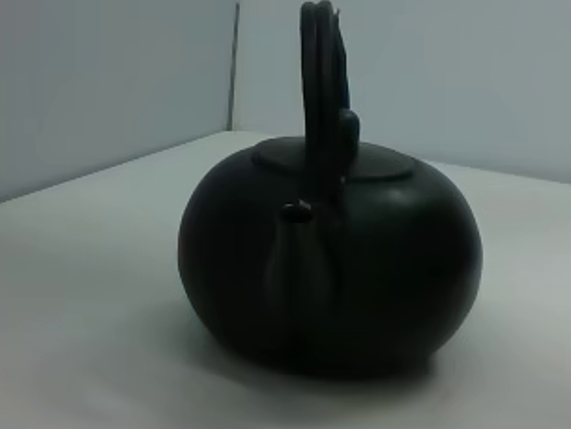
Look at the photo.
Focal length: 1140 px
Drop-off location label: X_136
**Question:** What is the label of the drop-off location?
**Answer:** The drop-off location is labelled X_136.

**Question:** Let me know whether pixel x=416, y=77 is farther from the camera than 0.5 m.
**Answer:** Yes.

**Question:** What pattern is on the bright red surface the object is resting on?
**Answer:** The surface isn't bright red; it is a plain whitish-grey.

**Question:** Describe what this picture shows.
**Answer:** A dark, rounded teapot with an upright handle and its spout toward the camera sits on a plain pale surface with light walls behind it.

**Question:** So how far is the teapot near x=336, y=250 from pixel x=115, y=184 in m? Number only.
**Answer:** 0.354

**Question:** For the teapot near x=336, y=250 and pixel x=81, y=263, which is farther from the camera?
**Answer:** pixel x=81, y=263

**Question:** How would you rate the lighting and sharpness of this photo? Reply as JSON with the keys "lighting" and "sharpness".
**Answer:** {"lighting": "dim", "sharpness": "slightly soft"}

